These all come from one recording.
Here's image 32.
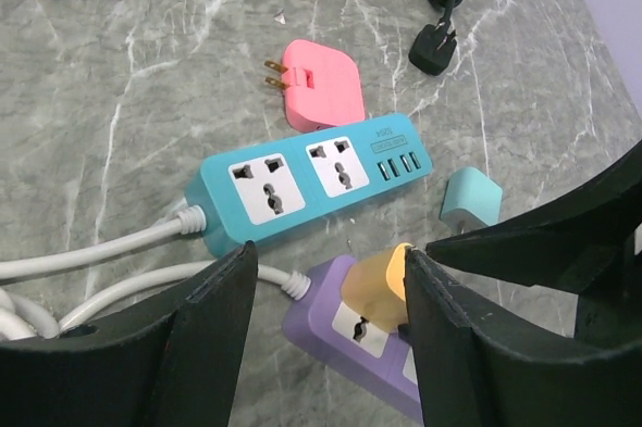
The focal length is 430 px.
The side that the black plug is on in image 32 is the right.
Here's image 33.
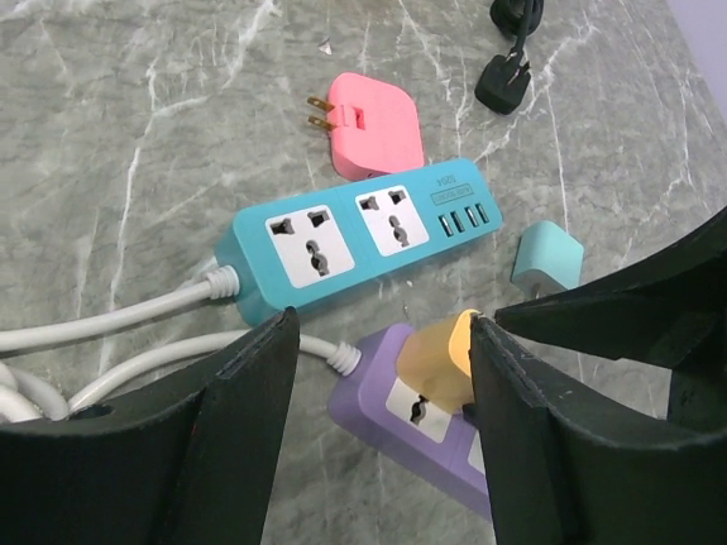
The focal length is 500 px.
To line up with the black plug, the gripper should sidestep right.
